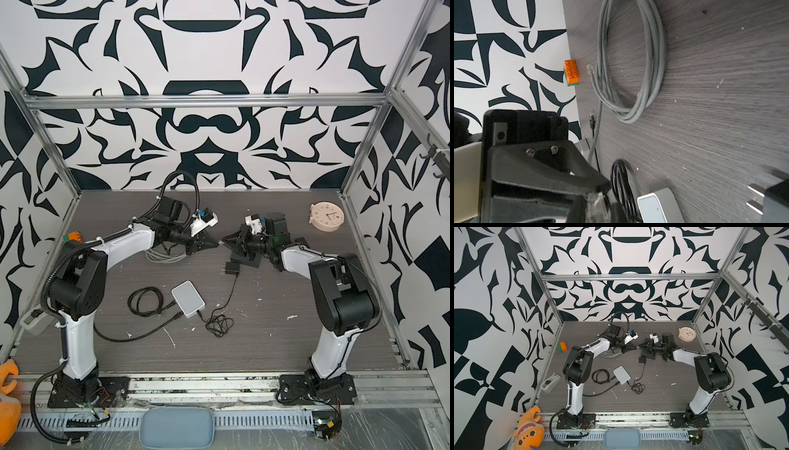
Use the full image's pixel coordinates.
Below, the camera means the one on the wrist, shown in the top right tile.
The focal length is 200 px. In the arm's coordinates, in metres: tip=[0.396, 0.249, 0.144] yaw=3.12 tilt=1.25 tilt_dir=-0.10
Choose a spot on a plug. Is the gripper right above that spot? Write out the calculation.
Plug: pixel (598, 217)
Spot straight below the gripper: (779, 154)
Error right in the image ≈ 0.010 m, ignoring height (the point only appears left of the landing spot because of the viewpoint)
Error up in the image ≈ 0.009 m, ignoring height (the point only appears below the landing spot because of the viewpoint)
Image right, in the arm's axes = (cos(yaw), sin(yaw)) = (cos(3.12), sin(3.12)) = (-1.000, 0.022)
Image up, in the arm's axes = (-sin(yaw), cos(yaw)) = (-0.022, -1.000)
Move = error right × image right + error up × image up = 0.010 × (-1.000, 0.022) + 0.009 × (-0.022, -1.000) = (-0.010, -0.009) m
Target = tip + move = (0.396, 0.249) + (-0.010, -0.009) = (0.386, 0.240) m
Length of the move = √((-0.010)² + (-0.009)²) = 0.013 m
Lined up (within 0.02 m)? 0.013 < 0.02, so yes
